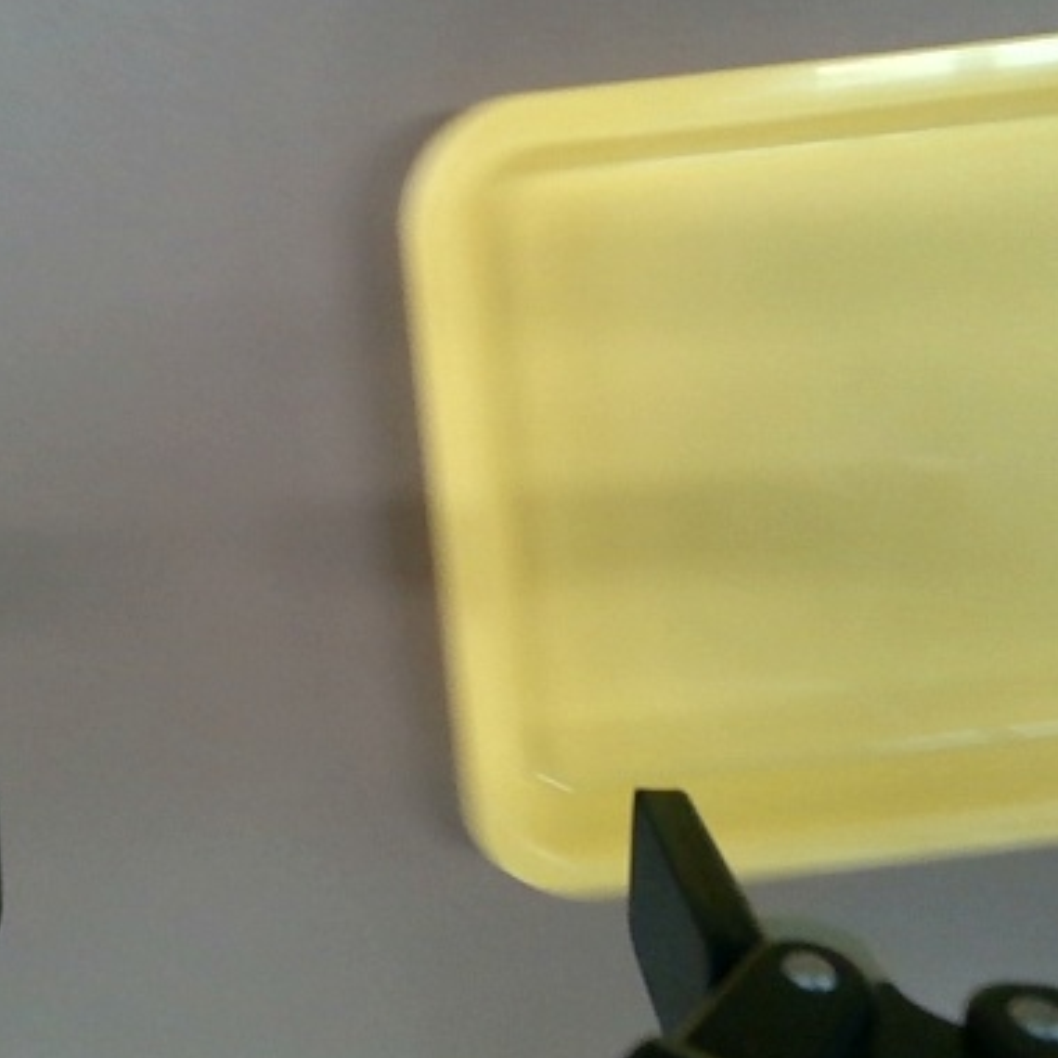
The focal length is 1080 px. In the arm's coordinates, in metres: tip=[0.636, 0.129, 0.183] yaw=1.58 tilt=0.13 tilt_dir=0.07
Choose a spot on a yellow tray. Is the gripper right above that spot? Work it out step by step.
Yellow tray: pixel (850, 385)
Spot straight below the gripper: (352, 461)
Offset right in the image ≈ 0.160 m
Offset up in the image ≈ 0.023 m
Image right, in the arm's axes = (cos(yaw), sin(yaw)) = (cos(1.58), sin(1.58)) = (-0.009, 1.000)
Image up, in the arm's axes = (-sin(yaw), cos(yaw)) = (-1.000, -0.009)
Move = offset right × image right + offset up × image up = 0.160 × (-0.009, 1.000) + 0.023 × (-1.000, -0.009) = (-0.024, 0.160) m
Target = tip + move = (0.636, 0.129) + (-0.024, 0.160) = (0.612, 0.289) m
Distance to move = √((-0.024)² + 0.160²) = 0.162 m
Lined up (within 0.02 m)? 0.162 ≥ 0.02, so no
